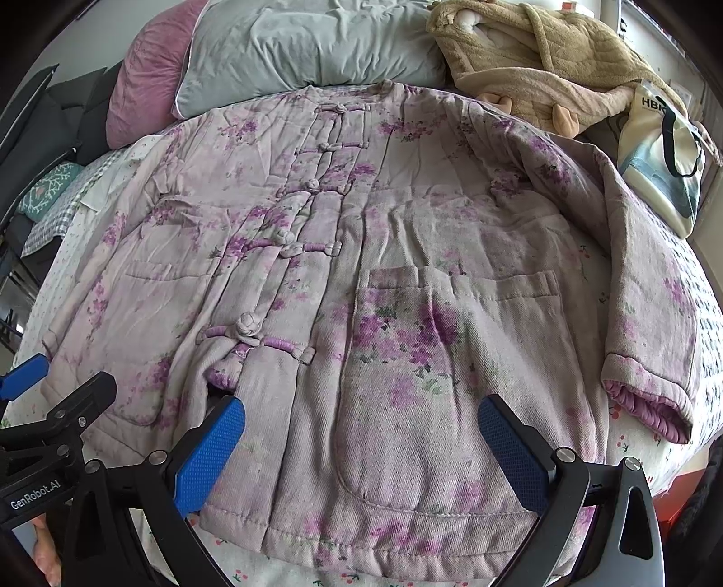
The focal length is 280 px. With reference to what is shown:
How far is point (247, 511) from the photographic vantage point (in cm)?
12.0

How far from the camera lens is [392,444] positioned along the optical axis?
13.8 cm

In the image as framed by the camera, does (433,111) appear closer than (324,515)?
No

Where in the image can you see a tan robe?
(542,59)

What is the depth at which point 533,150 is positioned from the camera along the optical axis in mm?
215

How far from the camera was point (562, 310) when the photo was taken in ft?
0.563

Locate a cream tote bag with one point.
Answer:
(659, 158)

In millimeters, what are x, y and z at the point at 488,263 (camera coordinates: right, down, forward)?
(109, -44, 220)

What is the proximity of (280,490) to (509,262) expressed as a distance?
239 mm

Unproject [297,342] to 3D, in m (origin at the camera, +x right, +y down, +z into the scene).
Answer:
(-0.046, 0.020, 0.193)

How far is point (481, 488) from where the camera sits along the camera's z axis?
0.399 feet

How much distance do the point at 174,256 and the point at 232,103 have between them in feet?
2.103

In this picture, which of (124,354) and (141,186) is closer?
(124,354)

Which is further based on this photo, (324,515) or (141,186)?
(141,186)

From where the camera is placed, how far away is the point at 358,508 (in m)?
0.124

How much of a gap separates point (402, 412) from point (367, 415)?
0.78 inches

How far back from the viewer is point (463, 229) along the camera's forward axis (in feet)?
0.800

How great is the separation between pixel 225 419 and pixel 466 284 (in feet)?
0.613

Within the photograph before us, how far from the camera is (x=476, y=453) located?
132 millimetres
